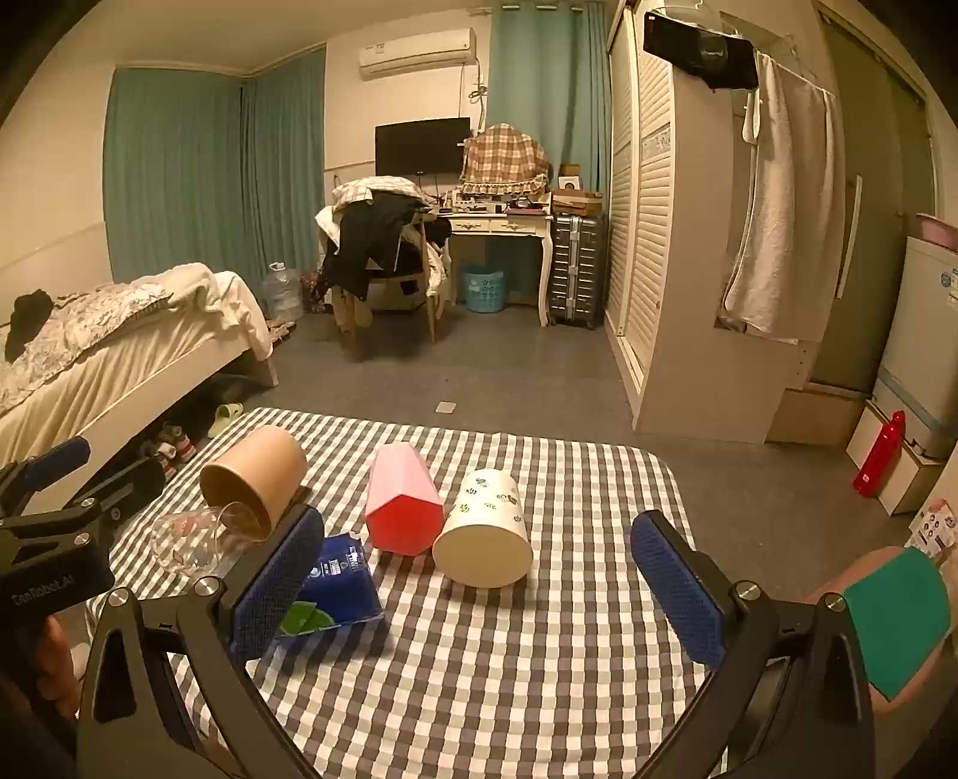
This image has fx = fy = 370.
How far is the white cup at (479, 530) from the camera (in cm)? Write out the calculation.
True span ≈ 6.4 cm
Endpoints: (435, 540), (524, 521)
Span in pixels = sqrt((524 - 435)^2 + (540 - 521)^2) = 91 px
Depth = focal length * true span / span in pixels = 370 * 6.4 / 91 = 26.0 cm
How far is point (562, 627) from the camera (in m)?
0.23
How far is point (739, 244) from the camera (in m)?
0.89
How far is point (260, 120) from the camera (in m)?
2.28
